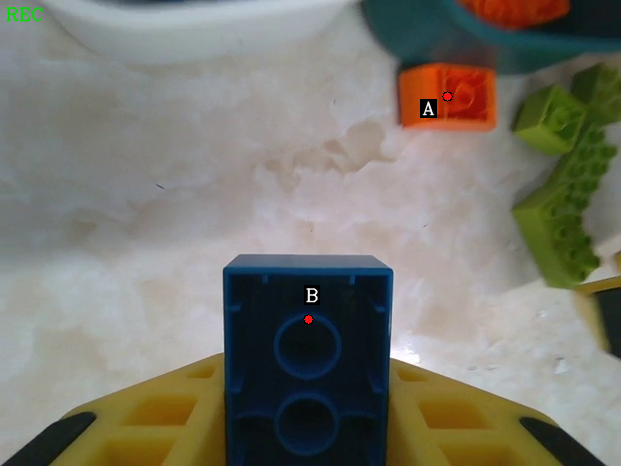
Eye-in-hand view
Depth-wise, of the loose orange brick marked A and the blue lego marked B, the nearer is the blue lego.
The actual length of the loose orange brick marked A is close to 2.3 inches.
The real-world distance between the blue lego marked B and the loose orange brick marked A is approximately 7.4 inches.
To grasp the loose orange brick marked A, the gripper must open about 1.4 inches.
